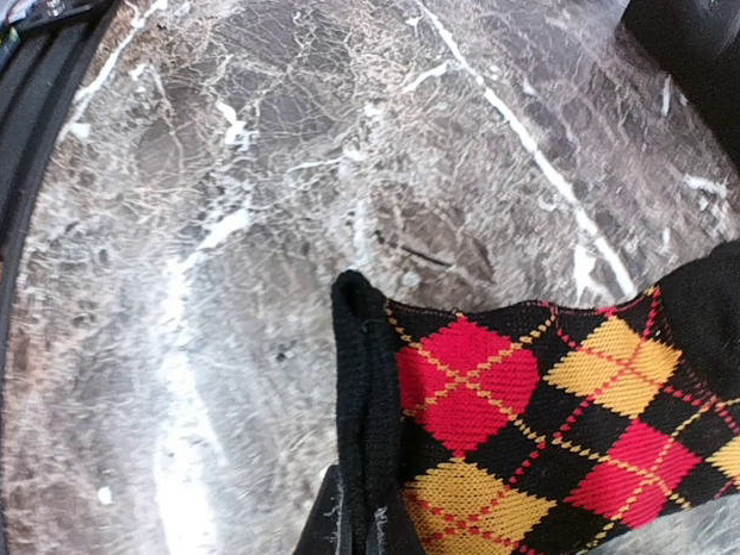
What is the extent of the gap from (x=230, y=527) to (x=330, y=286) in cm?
7.4

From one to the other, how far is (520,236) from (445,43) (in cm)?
11.5

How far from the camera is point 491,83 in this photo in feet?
0.560

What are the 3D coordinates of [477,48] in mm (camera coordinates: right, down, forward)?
(56, -118, 183)

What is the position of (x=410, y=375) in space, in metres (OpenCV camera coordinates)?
(0.011, 0.025, 0.104)

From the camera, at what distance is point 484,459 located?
9.5 cm

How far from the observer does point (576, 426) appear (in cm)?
10.0

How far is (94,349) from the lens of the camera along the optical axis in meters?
0.103

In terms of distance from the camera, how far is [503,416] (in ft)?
0.328

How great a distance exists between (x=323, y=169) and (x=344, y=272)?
0.042 meters

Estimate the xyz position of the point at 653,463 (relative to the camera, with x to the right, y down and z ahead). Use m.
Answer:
(0.087, 0.056, 0.095)

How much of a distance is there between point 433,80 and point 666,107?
0.517 ft

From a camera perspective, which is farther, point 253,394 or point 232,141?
point 232,141

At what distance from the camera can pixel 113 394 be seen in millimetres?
98

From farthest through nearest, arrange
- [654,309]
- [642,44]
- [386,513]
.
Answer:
[642,44]
[654,309]
[386,513]

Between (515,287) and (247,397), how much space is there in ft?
0.289

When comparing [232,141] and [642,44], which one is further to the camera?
[642,44]

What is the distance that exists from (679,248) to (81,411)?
232 mm

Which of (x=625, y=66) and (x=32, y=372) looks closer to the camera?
(x=32, y=372)

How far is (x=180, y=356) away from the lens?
0.347ft

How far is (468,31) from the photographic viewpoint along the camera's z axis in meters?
0.190

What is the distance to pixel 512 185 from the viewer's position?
144 mm

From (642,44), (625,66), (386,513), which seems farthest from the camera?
(642,44)
